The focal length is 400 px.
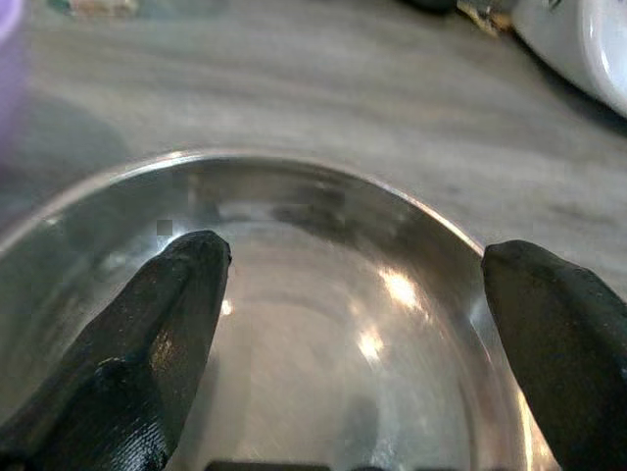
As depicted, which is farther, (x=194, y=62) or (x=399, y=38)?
(x=399, y=38)

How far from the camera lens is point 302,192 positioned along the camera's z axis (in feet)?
0.483

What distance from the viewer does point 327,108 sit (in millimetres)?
226

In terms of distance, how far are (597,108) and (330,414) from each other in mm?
352

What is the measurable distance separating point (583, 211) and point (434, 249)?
0.406 ft

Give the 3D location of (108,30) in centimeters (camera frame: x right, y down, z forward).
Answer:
(-11.6, -11.2, 22.4)

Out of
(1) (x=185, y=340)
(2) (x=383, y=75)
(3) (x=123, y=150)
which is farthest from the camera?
(2) (x=383, y=75)

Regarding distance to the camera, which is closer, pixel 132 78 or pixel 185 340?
pixel 185 340

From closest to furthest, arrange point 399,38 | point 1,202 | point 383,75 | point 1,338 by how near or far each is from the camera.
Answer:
1. point 1,338
2. point 1,202
3. point 383,75
4. point 399,38

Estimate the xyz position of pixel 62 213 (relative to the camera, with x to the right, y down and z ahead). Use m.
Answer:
(-0.072, -0.005, 0.113)

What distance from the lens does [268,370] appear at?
0.120m

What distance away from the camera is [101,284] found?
0.401ft

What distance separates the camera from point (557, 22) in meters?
0.347

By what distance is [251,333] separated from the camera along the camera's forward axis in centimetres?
12.6

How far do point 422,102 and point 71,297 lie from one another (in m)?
0.229

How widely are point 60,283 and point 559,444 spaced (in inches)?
5.05

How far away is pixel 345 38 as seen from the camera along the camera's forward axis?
302mm

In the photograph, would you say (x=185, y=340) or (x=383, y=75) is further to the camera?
(x=383, y=75)

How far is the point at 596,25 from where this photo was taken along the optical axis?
0.973 feet

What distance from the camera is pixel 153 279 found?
0.073 metres

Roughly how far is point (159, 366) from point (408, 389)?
92 millimetres

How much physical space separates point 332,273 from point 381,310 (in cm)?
2.3

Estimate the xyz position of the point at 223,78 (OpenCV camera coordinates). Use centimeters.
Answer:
(-5.0, -8.4, 22.1)
